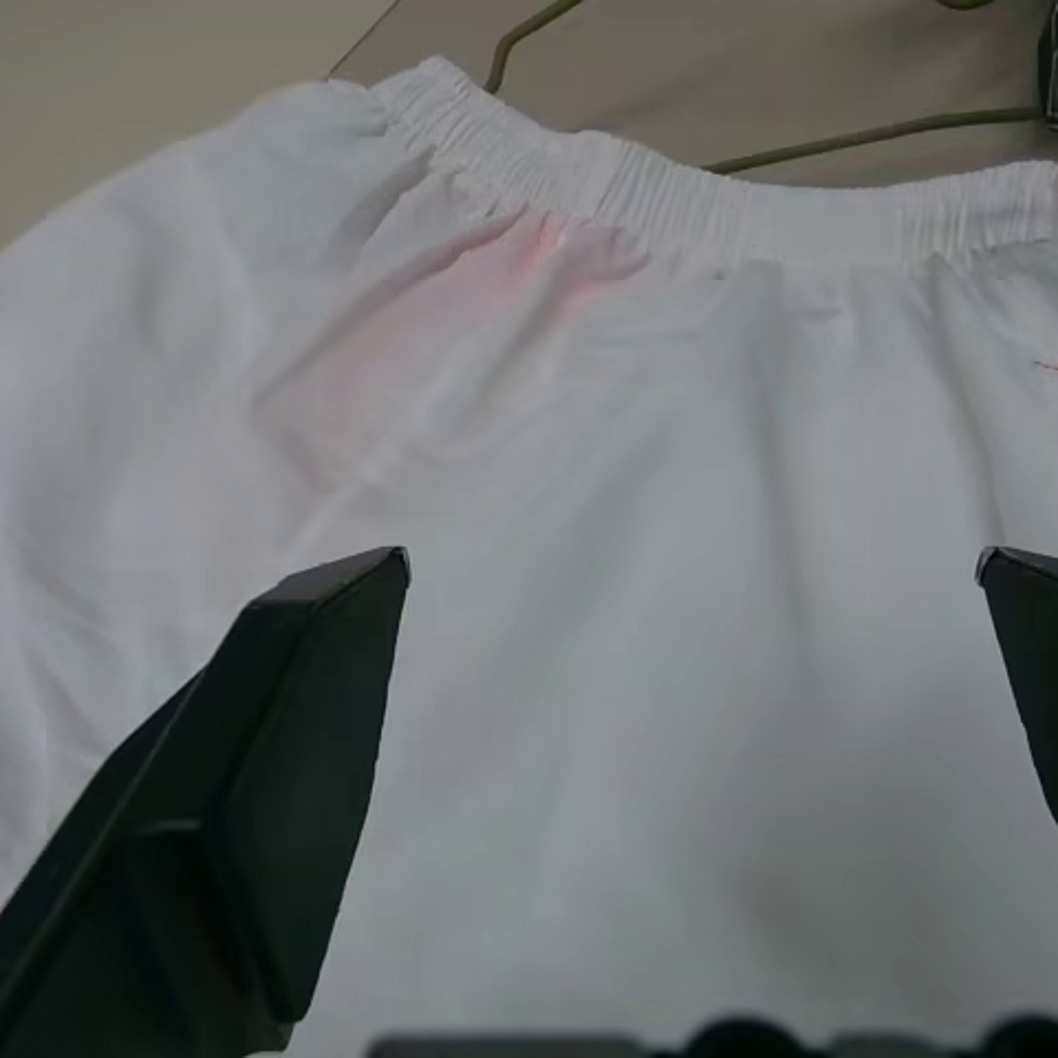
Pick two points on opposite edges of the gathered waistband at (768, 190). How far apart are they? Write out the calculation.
Actual size ~ 20.8 cm
Edges: (402, 128), (1052, 239)
Size in pixels = sqrt((1052 - 402)**2 + (239 - 128)**2) = 659 px
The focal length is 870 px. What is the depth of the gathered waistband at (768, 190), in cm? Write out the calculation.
Distance = focal length * actual size / size in pixels = 870 * 20.8 / 659 = 27.5 cm
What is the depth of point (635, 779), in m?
0.167
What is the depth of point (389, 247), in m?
0.272
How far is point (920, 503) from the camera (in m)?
0.201
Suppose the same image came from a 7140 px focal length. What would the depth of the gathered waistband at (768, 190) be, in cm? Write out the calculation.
Distance = focal length * actual size / size in pixels = 7140 * 20.8 / 659 = 225.4 cm
